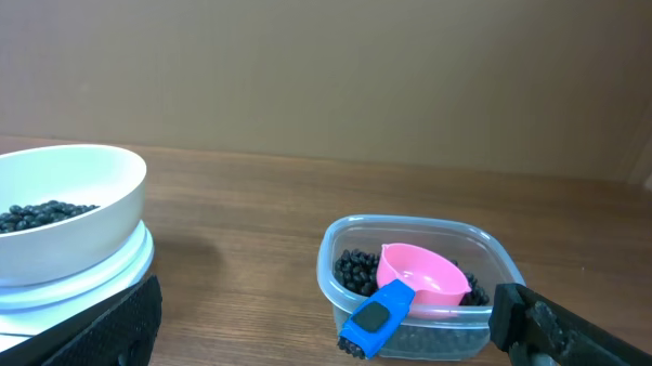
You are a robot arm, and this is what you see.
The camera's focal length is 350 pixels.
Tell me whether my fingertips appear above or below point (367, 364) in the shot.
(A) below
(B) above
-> B
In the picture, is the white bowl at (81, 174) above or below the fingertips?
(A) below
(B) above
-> B
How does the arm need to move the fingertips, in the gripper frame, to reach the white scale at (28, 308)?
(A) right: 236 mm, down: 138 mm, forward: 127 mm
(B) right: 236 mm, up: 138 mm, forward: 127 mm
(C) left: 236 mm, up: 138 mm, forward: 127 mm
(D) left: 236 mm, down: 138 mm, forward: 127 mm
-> D
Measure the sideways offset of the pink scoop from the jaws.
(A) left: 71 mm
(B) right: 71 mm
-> B
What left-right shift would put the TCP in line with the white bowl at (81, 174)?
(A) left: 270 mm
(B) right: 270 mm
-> A
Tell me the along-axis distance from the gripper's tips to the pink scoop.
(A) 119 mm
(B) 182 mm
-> B
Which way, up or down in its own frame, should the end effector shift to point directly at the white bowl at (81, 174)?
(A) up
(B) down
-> B
